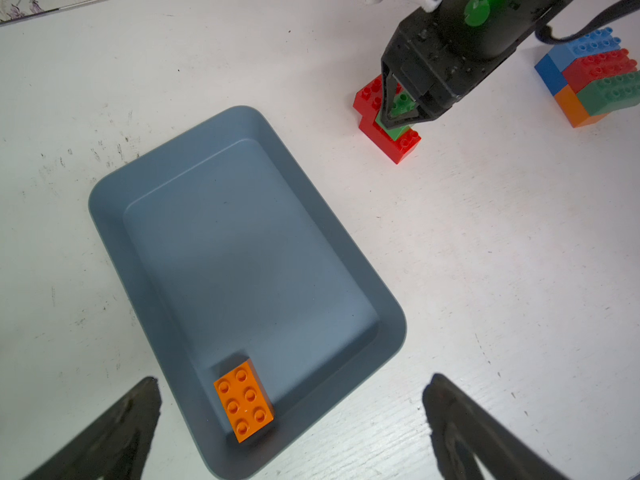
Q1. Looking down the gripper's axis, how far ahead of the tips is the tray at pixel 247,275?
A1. Around 16.3 cm.

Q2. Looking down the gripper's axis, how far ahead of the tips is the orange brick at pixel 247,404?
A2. Around 7.6 cm.

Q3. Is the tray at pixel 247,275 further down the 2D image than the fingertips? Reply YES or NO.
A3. NO.

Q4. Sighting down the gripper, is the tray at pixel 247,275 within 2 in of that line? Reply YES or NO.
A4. NO.

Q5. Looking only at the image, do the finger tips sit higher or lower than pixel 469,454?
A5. Higher.

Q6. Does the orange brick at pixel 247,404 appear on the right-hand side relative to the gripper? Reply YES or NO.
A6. NO.

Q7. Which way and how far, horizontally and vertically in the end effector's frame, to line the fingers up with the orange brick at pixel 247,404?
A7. Left: 3.9 cm, down: 12.6 cm.

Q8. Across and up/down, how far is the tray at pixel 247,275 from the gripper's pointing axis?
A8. Left: 4.8 cm, down: 6.8 cm.

